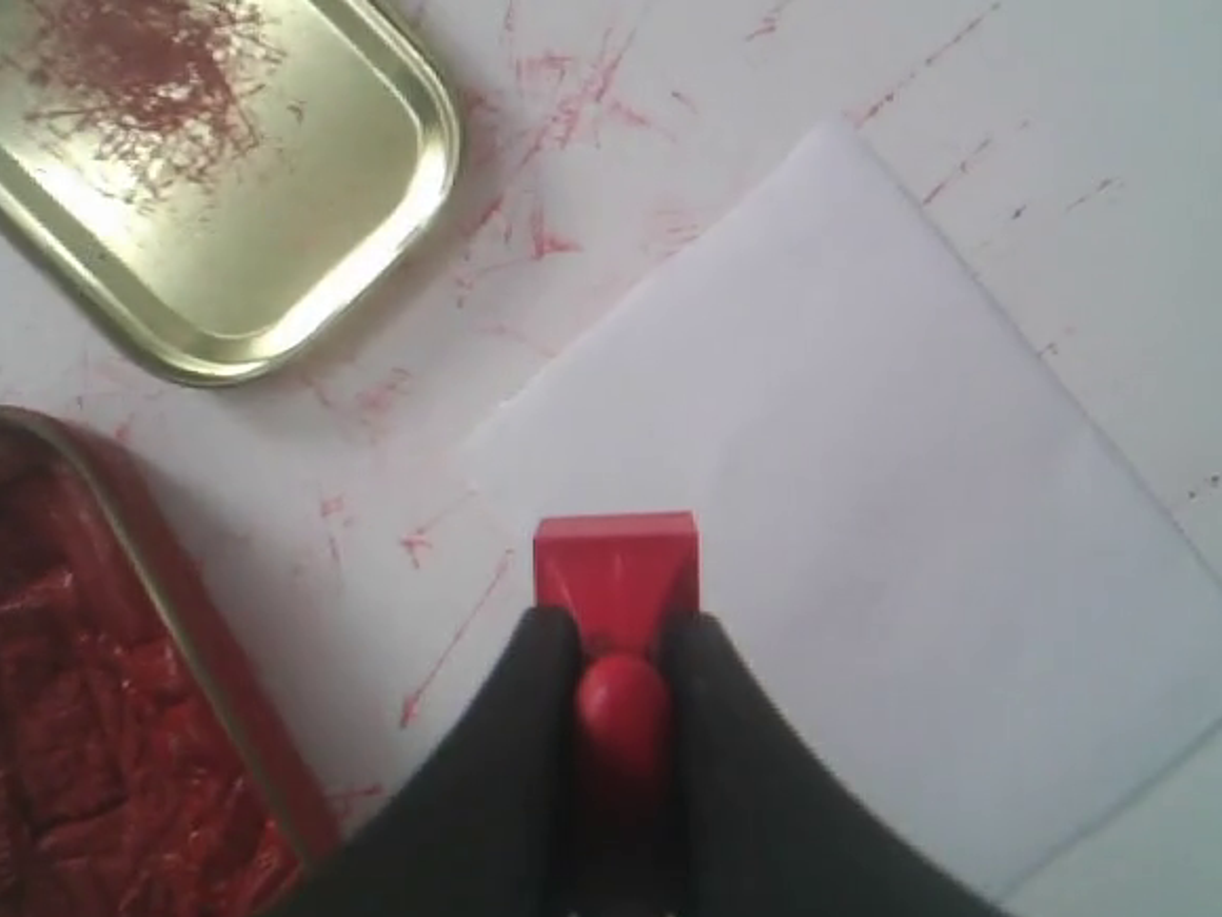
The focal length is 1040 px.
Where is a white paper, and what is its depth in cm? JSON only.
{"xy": [894, 572], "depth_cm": 22.1}
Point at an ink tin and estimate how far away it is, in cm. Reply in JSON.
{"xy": [93, 783], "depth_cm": 21.5}
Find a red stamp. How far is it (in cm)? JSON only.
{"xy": [616, 576], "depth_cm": 11.7}
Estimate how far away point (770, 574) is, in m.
0.220
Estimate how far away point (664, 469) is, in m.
0.221
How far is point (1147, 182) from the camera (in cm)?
22.6
